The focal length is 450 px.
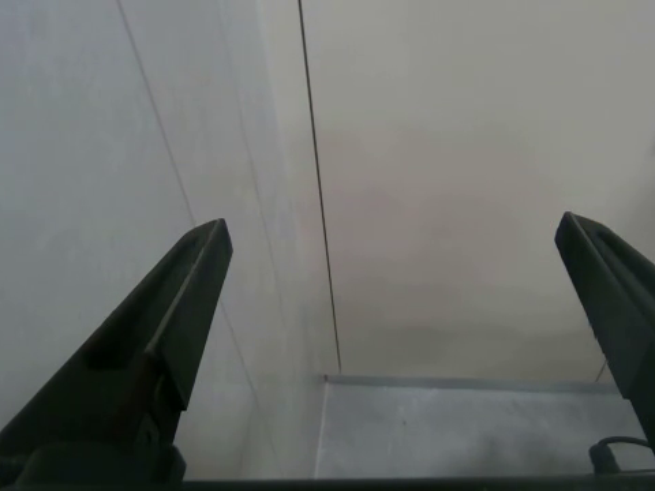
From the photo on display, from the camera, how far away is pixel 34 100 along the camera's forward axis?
5.41 inches

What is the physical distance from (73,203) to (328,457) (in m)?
0.68

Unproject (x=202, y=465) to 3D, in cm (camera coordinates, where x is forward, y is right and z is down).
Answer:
(28.8, -7.9, 14.1)

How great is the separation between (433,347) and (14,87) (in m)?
0.59

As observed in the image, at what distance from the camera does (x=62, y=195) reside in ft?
0.50

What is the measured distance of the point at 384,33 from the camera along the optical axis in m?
0.36

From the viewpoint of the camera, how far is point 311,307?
1.931ft

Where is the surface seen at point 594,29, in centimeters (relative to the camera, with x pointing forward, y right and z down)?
(34.4, 21.6, -17.6)

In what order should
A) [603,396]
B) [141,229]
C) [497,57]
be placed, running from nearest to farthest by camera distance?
1. [141,229]
2. [497,57]
3. [603,396]

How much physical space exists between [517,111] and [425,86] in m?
0.09

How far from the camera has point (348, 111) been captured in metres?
0.41

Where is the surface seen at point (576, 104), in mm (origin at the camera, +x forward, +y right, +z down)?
(386, 226, -128)

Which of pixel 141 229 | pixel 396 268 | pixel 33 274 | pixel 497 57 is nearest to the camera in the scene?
pixel 33 274

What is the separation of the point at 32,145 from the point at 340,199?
353mm

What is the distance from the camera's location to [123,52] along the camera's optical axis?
17.7 cm

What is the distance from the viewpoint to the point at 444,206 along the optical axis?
0.47 m

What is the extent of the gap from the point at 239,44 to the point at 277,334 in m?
0.26

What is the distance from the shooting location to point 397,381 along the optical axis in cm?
79.1

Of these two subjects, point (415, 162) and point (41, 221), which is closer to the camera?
point (41, 221)

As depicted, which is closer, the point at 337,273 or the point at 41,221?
the point at 41,221

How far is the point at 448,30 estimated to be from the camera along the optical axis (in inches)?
13.96

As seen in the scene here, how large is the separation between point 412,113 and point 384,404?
55.4cm

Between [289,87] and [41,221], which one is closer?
[41,221]
